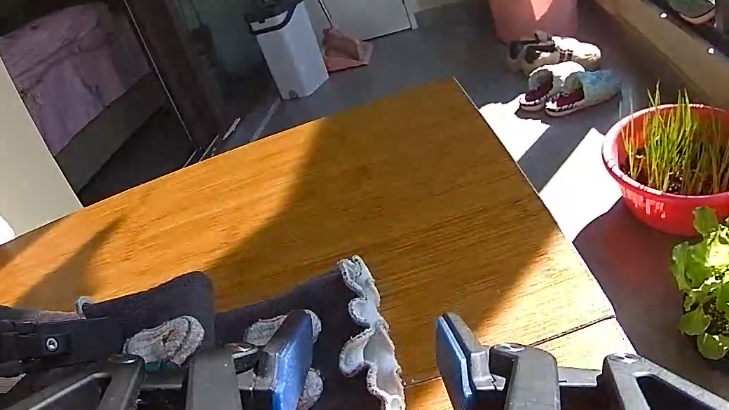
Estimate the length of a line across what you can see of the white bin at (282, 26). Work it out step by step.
Actual span ≈ 23.1 cm
Edge pixels: (263, 56), (316, 38)
Span in the image = √((316 − 263)² + (56 − 38)²) = 56 px
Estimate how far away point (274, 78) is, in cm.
210.1
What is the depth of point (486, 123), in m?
0.335
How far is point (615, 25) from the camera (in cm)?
161.8
